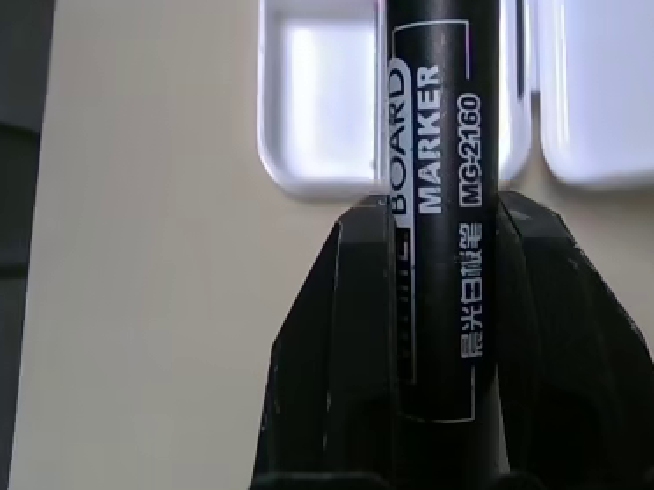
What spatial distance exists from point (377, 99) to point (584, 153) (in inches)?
2.71

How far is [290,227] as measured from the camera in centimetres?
22.8

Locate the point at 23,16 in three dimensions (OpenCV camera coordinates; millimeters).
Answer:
(-368, -279, 848)

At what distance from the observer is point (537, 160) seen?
0.221 meters

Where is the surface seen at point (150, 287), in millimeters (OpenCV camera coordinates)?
(-57, 13, 231)

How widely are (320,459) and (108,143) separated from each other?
0.186m

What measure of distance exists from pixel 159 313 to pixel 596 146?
0.146 metres

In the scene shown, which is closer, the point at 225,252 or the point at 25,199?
the point at 225,252

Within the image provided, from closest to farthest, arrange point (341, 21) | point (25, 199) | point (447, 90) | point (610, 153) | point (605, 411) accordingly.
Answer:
point (605, 411) < point (447, 90) < point (610, 153) < point (341, 21) < point (25, 199)

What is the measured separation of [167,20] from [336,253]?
0.541ft

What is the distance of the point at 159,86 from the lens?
232 millimetres

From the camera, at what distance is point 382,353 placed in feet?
0.262

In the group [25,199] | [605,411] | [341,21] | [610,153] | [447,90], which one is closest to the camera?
[605,411]

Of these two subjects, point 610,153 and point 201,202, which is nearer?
point 610,153

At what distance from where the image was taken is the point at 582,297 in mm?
86

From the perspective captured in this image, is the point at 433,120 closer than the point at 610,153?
Yes

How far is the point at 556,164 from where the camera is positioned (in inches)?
8.15

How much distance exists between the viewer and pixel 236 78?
230 mm

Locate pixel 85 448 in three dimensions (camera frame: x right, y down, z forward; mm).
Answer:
(-75, 63, 231)

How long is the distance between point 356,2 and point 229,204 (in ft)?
0.260

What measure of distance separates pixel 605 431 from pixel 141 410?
18.5cm

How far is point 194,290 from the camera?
230mm

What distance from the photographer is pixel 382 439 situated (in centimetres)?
7.1
